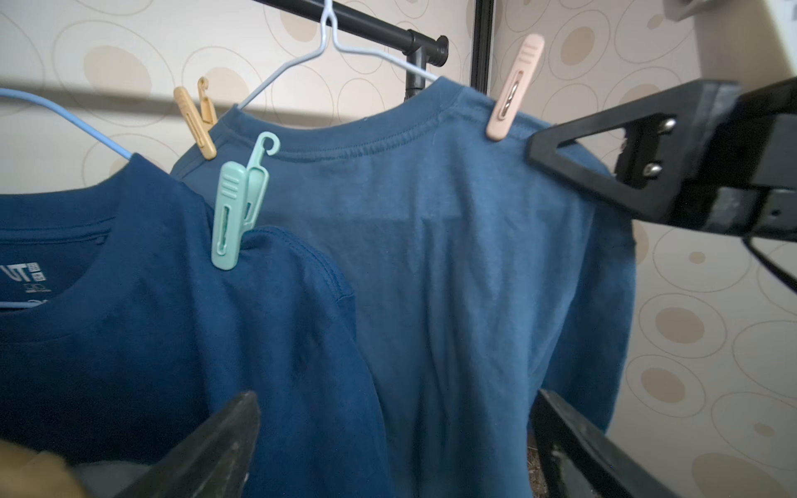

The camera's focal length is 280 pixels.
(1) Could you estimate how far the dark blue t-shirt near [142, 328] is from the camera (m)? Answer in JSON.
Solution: {"answer_m": 0.163}
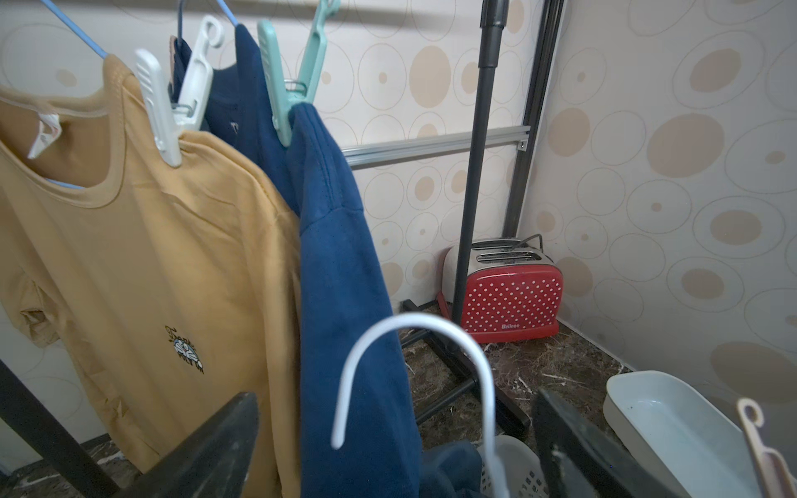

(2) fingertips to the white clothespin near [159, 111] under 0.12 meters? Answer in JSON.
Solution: {"answer": false}
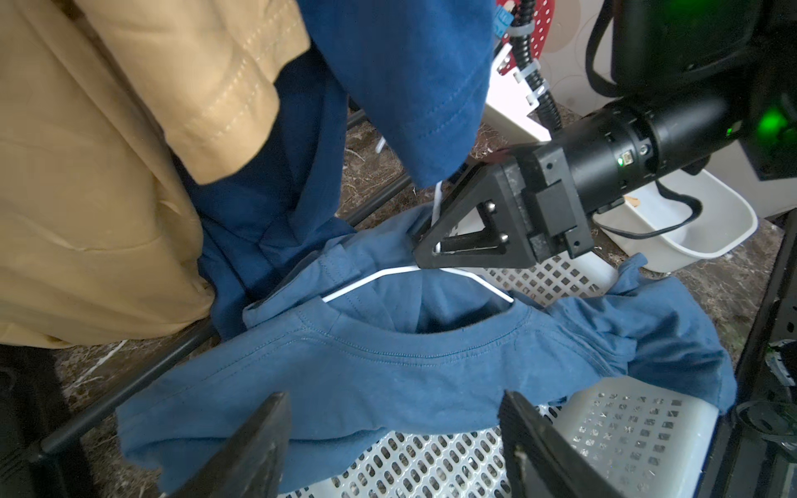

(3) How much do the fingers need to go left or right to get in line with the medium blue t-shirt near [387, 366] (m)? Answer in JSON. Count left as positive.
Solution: {"left_m": 0.006}
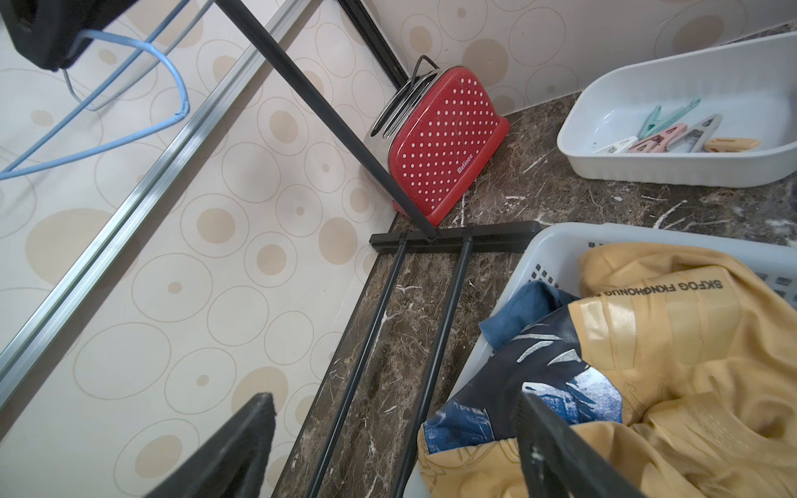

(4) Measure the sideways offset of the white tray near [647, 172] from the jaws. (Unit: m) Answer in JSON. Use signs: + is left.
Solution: {"left_m": -0.325}
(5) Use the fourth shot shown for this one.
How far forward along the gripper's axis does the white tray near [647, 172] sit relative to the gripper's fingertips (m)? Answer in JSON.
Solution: {"answer_m": 0.299}
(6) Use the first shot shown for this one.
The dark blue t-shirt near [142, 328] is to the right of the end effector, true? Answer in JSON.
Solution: {"answer": false}
